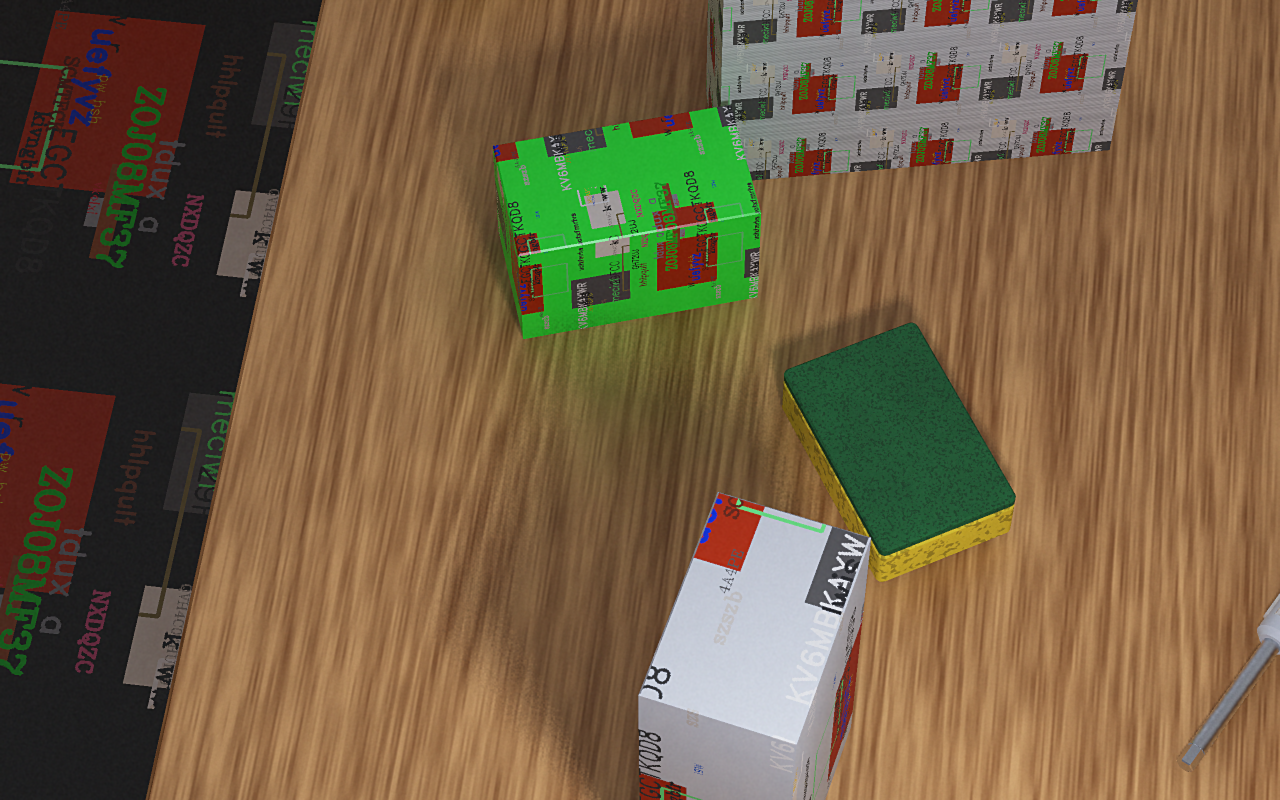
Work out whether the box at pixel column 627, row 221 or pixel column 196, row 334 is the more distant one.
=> pixel column 196, row 334
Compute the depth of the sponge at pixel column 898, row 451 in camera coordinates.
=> roughly 1.59 m
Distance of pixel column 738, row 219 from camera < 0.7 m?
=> no
